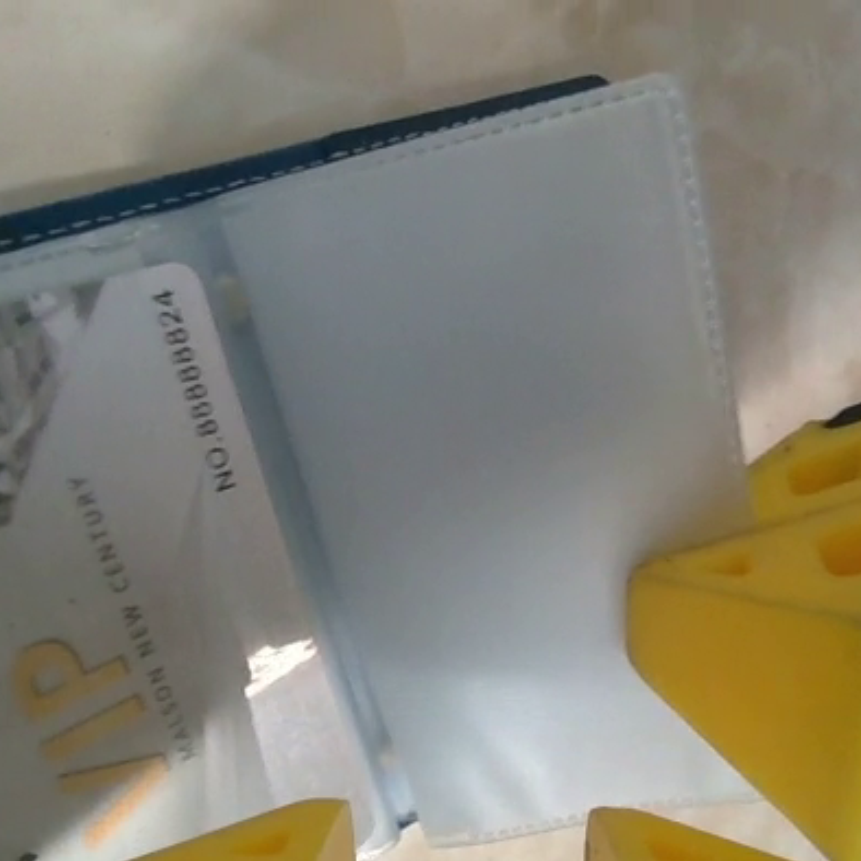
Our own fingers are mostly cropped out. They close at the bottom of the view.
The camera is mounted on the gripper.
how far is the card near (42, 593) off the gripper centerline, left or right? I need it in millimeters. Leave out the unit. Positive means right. -48
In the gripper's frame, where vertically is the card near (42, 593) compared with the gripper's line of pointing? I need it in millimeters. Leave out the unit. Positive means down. -24
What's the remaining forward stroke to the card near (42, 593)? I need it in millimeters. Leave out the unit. 13
